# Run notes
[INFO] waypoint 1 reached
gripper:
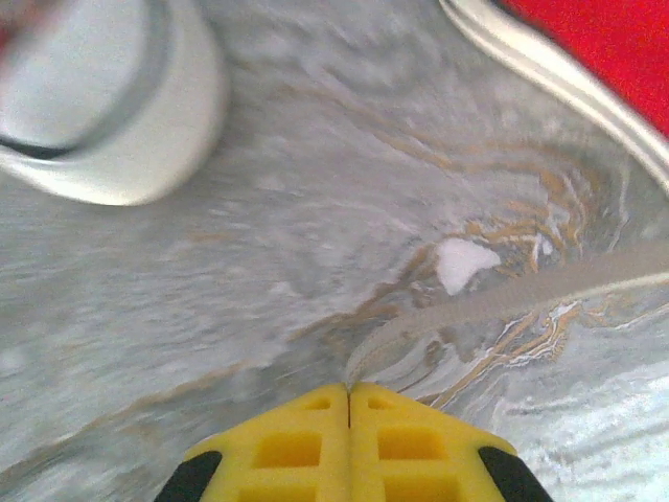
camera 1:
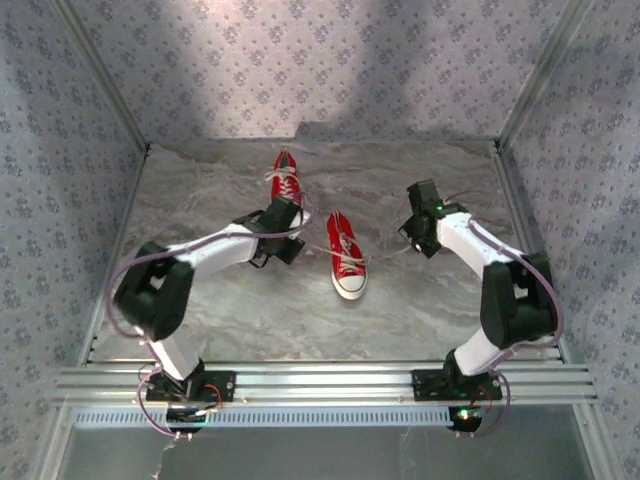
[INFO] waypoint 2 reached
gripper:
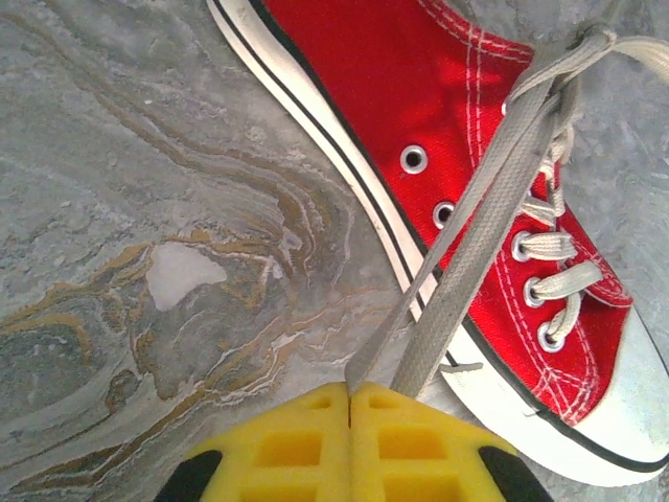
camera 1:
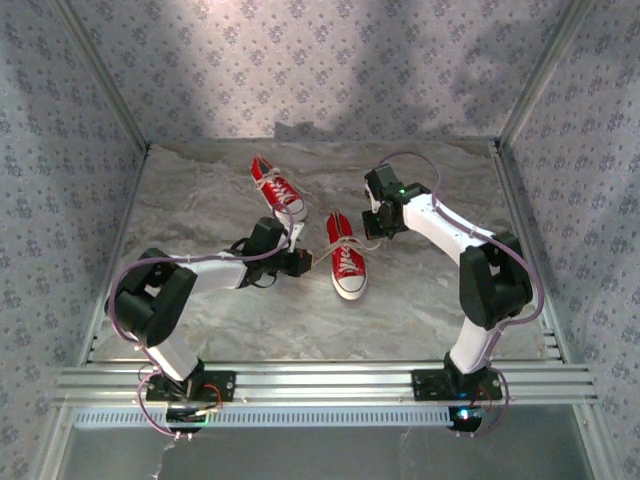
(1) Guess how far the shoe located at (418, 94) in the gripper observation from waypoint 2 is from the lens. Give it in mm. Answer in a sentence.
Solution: The distance between the lens and the shoe located at (418, 94) in the gripper observation from waypoint 2 is 116 millimetres.
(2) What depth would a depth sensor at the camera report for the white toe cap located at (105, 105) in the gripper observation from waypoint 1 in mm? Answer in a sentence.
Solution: In camera coordinates, the white toe cap located at (105, 105) in the gripper observation from waypoint 1 has a depth of 111 millimetres.
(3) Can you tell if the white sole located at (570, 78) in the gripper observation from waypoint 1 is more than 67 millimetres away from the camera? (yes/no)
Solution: Yes.
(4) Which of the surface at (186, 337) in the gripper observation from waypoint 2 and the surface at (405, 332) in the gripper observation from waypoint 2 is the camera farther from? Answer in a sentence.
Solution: In terms of distance to the camera, between the surface at (186, 337) in the gripper observation from waypoint 2 and the surface at (405, 332) in the gripper observation from waypoint 2 the larger belongs to the surface at (405, 332) in the gripper observation from waypoint 2.
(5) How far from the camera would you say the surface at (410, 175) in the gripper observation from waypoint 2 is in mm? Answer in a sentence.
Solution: The distance from the camera to the surface at (410, 175) in the gripper observation from waypoint 2 is 122 millimetres.
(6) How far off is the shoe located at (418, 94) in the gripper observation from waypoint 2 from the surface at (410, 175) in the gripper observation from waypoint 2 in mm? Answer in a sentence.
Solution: The direct distance between the surface at (410, 175) in the gripper observation from waypoint 2 and the shoe located at (418, 94) in the gripper observation from waypoint 2 works out to 23 millimetres.
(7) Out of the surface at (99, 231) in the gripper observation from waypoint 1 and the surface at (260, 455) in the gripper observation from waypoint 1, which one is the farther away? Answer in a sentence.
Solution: Depth comparison of the surface at (99, 231) in the gripper observation from waypoint 1 and the surface at (260, 455) in the gripper observation from waypoint 1: the farther is the surface at (99, 231) in the gripper observation from waypoint 1.
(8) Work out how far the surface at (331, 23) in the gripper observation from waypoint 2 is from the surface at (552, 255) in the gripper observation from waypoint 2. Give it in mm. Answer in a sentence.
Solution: The direct distance between the surface at (331, 23) in the gripper observation from waypoint 2 and the surface at (552, 255) in the gripper observation from waypoint 2 works out to 98 millimetres.
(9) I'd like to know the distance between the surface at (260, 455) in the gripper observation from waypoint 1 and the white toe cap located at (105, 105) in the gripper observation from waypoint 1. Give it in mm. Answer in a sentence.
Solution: The actual distance between the surface at (260, 455) in the gripper observation from waypoint 1 and the white toe cap located at (105, 105) in the gripper observation from waypoint 1 is close to 100 millimetres.
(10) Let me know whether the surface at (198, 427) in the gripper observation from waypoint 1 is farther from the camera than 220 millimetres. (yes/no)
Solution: No.
